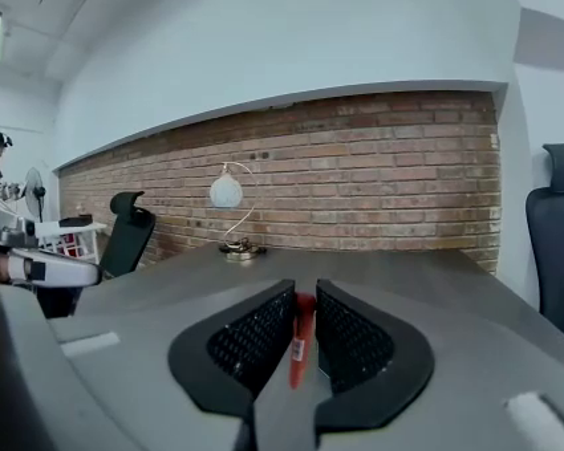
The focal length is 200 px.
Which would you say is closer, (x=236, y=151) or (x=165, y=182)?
(x=236, y=151)

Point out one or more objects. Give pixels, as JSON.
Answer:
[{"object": "pen", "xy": [297, 341]}]

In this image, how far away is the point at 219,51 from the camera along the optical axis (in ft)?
2.46

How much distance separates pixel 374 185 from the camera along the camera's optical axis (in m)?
0.74

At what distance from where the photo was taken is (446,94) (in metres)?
0.53

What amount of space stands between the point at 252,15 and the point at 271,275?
46.25 inches

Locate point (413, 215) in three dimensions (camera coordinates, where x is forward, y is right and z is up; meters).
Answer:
(0.703, 0.524, 0.023)

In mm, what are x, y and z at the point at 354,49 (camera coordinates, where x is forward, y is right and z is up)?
(533, 262, 651)

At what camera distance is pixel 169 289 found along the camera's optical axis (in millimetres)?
598

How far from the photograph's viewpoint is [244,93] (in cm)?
74.3

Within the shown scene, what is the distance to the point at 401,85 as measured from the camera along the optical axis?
0.53 meters

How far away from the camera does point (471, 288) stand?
404 mm

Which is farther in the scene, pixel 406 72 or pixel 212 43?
pixel 212 43

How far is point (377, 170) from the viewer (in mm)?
724

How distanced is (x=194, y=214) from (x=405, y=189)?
3.661 ft

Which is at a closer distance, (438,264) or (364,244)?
(438,264)

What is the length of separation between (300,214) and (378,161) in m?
0.41

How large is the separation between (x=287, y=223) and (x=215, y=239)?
449 millimetres
